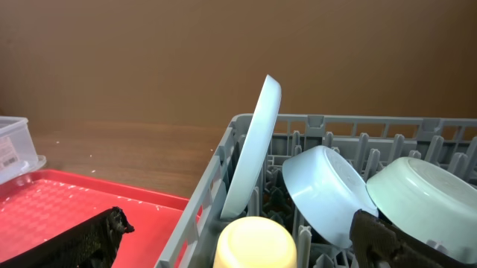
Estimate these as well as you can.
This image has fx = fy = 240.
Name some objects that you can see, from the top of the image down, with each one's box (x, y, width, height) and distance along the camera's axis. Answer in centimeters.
white plate: [221, 75, 60, 144], 22.7 cm
gray plastic dish rack: [156, 114, 321, 154], 42.0 cm
clear plastic container: [0, 116, 45, 68], 47.1 cm
white plate: [282, 146, 96, 102], 24.5 cm
white plate: [367, 157, 110, 107], 23.0 cm
red tray: [0, 170, 188, 98], 39.1 cm
yellow cup: [213, 217, 84, 51], 17.5 cm

